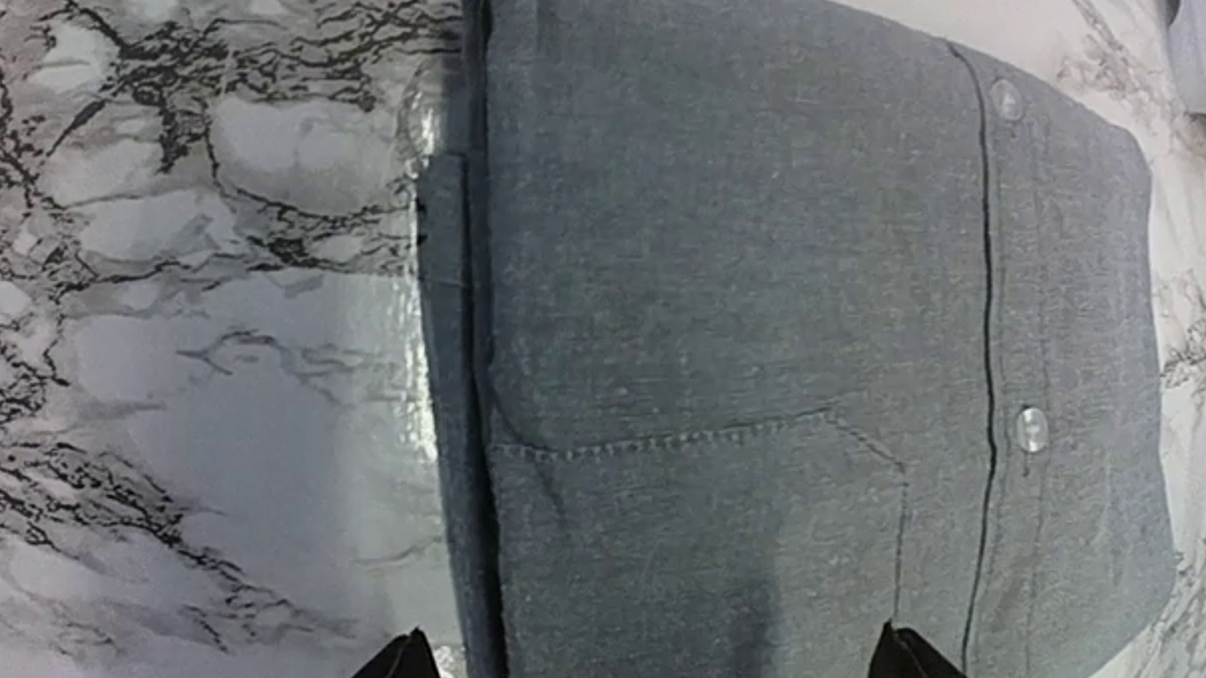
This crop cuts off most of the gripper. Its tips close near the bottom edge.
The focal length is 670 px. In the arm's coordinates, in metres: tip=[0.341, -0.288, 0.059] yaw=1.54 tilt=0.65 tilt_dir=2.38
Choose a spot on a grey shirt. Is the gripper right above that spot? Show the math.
Grey shirt: at (796, 334)
Spot straight below the gripper: (614, 638)
Gap right in the picture ~ 0.039 m
Gap up in the picture ~ 0.052 m
Picture right, in the arm's axes = (cos(yaw), sin(yaw)) = (cos(1.54), sin(1.54)) = (0.031, 1.000)
Picture up, in the arm's axes = (-sin(yaw), cos(yaw)) = (-1.000, 0.031)
Move = gap right * picture right + gap up * picture up = 0.039 * (0.031, 1.000) + 0.052 * (-1.000, 0.031) = (-0.051, 0.041) m
New position = tip + move = (0.341, -0.288) + (-0.051, 0.041) = (0.290, -0.247) m
Length of the move = sqrt((-0.051)**2 + 0.041**2) = 0.065 m
Lined up (within 0.02 m)? 0.065 >= 0.02, so no
